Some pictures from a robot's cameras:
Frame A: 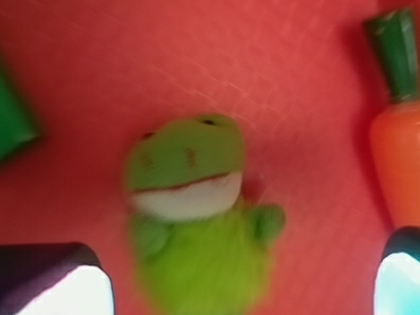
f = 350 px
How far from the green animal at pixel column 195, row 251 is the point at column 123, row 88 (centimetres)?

6.7 cm

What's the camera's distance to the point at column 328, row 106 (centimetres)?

14.6 cm

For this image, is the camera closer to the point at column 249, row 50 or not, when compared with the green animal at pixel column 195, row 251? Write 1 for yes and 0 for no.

0

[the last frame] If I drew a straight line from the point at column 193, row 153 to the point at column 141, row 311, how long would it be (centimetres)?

7.2 cm

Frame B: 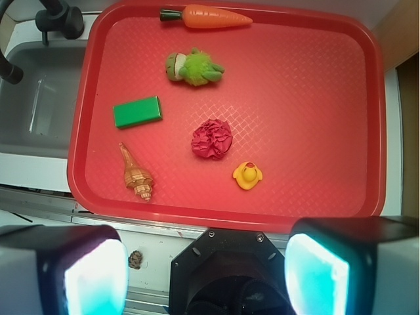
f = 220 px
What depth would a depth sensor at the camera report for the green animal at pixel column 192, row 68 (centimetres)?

27.7 cm

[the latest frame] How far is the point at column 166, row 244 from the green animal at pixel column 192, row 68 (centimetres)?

23.7 cm

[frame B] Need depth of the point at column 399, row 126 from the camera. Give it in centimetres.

28.9 cm

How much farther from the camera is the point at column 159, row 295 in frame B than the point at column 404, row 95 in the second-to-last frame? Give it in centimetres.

15.1 cm

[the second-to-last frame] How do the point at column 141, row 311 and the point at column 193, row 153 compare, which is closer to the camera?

the point at column 193, row 153

